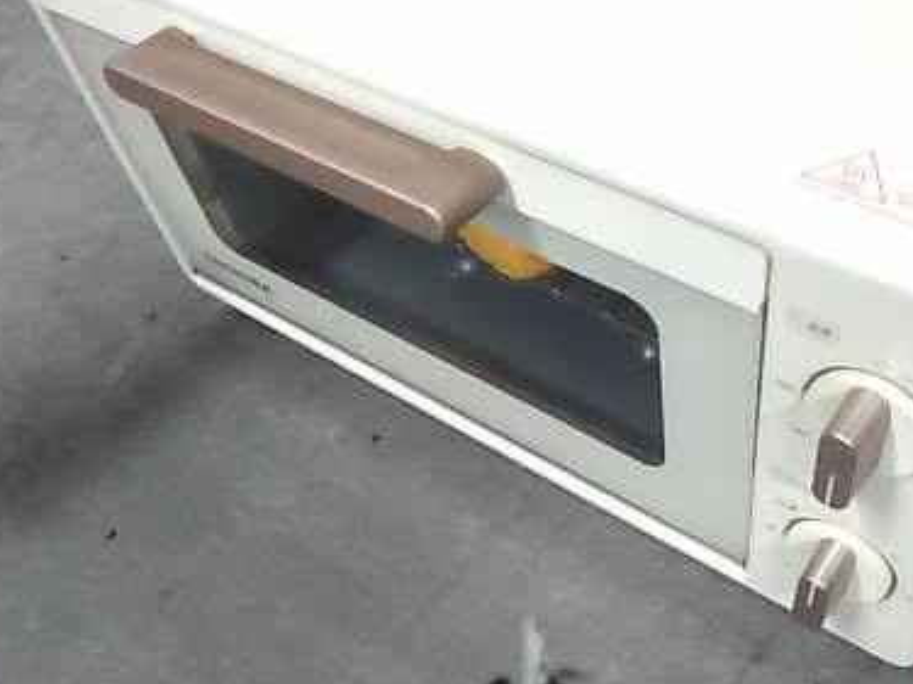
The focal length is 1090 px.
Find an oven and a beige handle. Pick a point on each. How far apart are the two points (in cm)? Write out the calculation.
Oven: at (753, 132), depth ~ 26.7 cm
Beige handle: at (303, 137), depth ~ 30.4 cm
Gap across the image ~ 11.7 cm
Depth gap = 30.4 - 26.7 = 3.7 cm
Total distance = sqrt(gap across the image**2 + depth gap**2) = sqrt(11.7**2 + 3.7**2) = 12.3 cm
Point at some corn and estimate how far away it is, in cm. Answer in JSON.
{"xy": [510, 249], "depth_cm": 32.9}
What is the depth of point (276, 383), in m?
0.51
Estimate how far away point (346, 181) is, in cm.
29.5
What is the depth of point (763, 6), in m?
0.29
